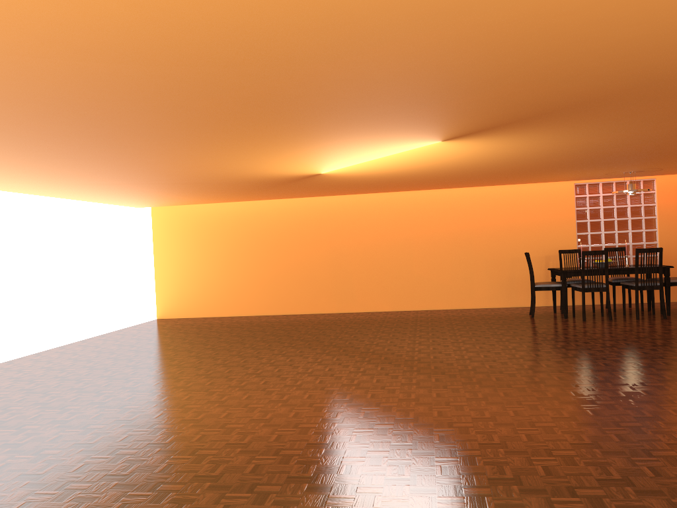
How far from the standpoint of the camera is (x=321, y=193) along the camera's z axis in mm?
7877

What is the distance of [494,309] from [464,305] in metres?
0.43

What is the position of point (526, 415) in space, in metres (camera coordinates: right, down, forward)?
(1.04, 0.89, 3.24)

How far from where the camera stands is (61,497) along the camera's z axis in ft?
7.94

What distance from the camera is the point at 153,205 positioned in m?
8.43

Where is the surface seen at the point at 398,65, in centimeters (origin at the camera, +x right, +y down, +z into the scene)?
(25, -78, 243)

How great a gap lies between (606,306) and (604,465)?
19.0 ft

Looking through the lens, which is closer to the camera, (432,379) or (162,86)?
(162,86)

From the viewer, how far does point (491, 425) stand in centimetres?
308

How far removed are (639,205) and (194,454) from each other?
24.3ft

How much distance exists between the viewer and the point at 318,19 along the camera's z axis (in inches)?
74.7

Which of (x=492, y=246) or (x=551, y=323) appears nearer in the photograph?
(x=551, y=323)

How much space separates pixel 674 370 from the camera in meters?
4.12

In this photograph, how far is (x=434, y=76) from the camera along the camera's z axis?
2608mm

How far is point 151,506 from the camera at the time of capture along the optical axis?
7.52 feet

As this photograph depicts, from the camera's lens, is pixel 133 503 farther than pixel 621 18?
Yes

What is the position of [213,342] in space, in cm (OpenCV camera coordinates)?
(-137, 97, 643)

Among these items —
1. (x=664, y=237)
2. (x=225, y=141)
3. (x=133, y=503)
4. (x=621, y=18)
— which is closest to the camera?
(x=621, y=18)

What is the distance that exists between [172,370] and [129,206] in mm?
4069

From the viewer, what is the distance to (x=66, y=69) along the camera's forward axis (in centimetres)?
227

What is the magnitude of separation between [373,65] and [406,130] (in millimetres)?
1442

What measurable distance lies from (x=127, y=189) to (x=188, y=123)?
3353 mm

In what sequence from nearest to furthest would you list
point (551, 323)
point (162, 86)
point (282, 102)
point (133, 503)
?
point (133, 503)
point (162, 86)
point (282, 102)
point (551, 323)
